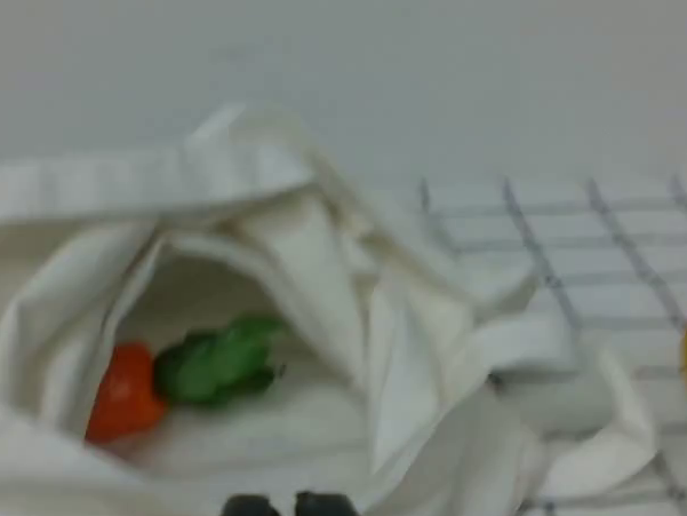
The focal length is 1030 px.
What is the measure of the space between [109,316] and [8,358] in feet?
0.16

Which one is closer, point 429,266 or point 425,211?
point 429,266

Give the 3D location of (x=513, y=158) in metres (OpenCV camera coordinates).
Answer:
(0.096, -0.056, 0.600)

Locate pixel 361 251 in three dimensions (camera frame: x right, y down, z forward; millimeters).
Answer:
(7, -3, 392)

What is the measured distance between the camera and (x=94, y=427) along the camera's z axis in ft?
1.28

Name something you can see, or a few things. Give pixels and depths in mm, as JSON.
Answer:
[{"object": "small carrot", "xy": [127, 391], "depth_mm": 392}]

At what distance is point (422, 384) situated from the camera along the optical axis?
0.37 meters

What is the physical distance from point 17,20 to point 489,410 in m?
0.33

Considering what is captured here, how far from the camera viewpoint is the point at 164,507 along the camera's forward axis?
26.9cm

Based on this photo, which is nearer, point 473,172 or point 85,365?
point 85,365

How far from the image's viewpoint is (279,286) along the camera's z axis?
15.33 inches

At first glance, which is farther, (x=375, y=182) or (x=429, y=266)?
(x=375, y=182)

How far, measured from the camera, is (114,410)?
0.39 m

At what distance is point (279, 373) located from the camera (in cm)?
44.3

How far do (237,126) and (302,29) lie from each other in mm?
178

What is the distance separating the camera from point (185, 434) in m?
0.41

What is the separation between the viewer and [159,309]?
423 mm

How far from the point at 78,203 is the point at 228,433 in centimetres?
12.6
